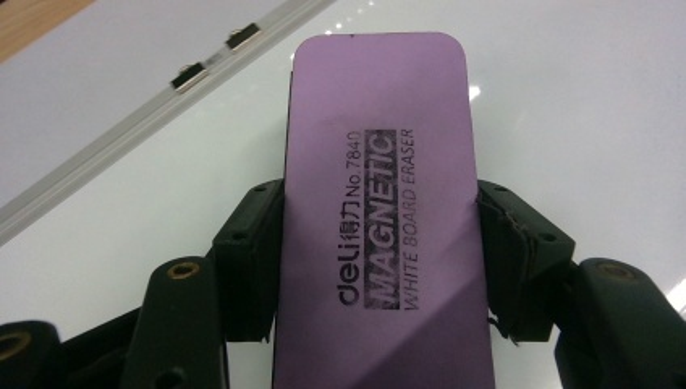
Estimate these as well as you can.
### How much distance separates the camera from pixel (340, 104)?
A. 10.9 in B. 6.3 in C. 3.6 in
C.

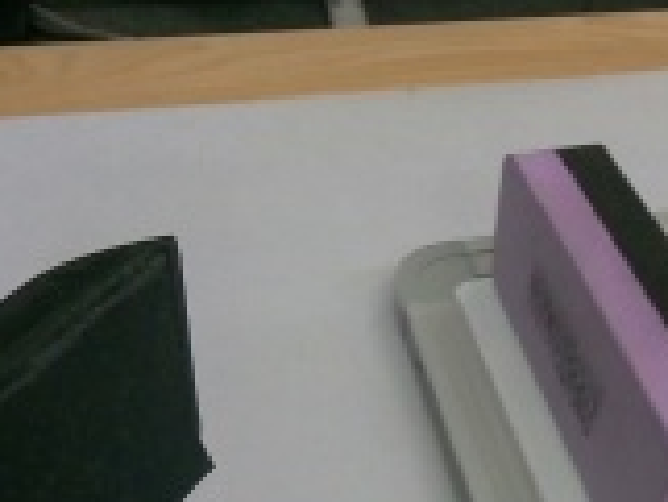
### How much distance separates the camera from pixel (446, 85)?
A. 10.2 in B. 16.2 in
B.

